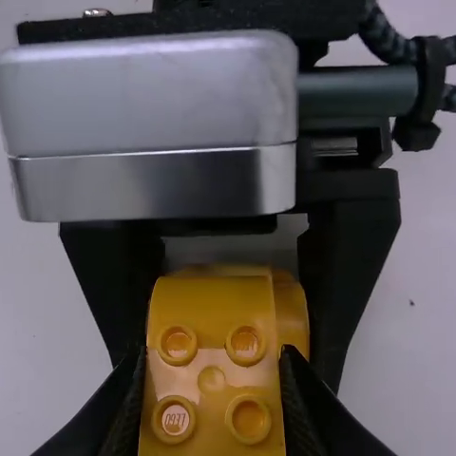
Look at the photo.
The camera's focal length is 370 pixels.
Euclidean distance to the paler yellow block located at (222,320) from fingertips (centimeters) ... 1.3
